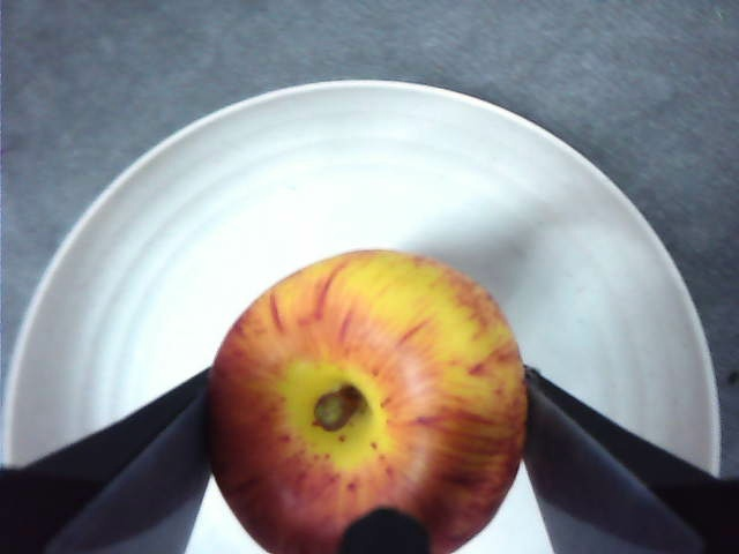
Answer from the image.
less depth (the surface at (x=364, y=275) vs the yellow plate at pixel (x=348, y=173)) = The surface at (x=364, y=275)
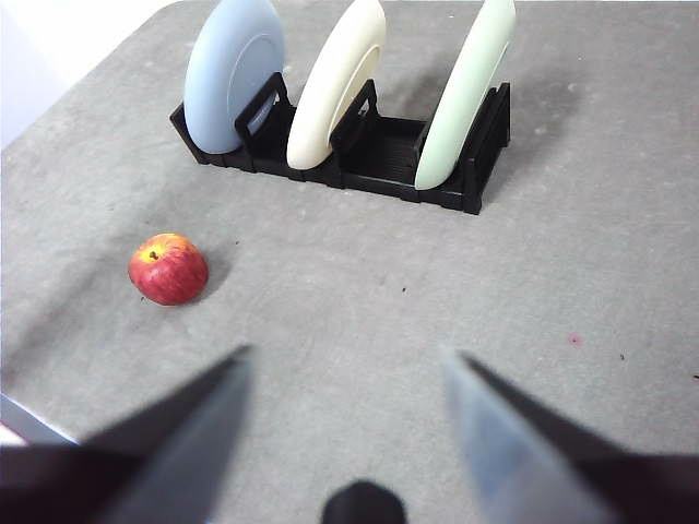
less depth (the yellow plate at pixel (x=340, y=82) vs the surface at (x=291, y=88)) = The yellow plate at pixel (x=340, y=82)
